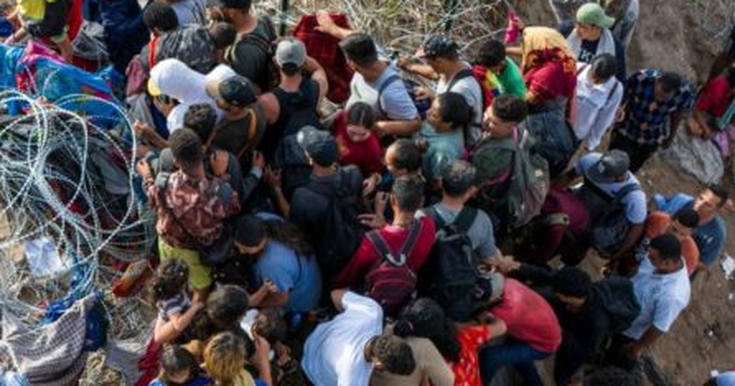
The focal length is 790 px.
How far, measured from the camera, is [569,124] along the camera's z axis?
537 centimetres

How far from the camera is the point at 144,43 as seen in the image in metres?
5.30

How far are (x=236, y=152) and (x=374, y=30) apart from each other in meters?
2.64

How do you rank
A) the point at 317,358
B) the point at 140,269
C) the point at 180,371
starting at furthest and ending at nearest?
the point at 140,269 → the point at 317,358 → the point at 180,371

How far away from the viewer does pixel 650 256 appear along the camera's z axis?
4.83m

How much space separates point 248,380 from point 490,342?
58.4 inches

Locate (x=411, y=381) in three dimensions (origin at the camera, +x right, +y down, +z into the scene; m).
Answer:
(0.20, 0.91, 3.91)

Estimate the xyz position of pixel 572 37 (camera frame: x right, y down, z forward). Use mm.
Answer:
(1433, -1111, 5805)

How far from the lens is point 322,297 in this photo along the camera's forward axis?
4474 millimetres

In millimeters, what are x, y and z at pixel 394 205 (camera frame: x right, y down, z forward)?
(128, 61, 4058)

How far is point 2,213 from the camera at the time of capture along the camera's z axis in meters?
5.06

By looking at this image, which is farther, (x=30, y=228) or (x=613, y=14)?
(x=613, y=14)

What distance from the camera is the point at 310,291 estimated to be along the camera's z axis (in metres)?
4.28

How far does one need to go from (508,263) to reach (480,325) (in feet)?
1.46

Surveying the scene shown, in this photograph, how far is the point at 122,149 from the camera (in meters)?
4.85

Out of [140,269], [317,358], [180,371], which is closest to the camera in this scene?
[180,371]

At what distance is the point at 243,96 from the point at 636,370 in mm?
3690

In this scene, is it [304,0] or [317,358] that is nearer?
[317,358]

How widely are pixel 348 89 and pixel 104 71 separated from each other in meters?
1.66

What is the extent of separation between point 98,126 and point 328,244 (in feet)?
5.86

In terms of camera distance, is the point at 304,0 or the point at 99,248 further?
the point at 304,0

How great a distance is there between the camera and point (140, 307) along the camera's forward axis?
4917 millimetres

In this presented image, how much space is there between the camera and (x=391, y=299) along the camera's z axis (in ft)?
13.6
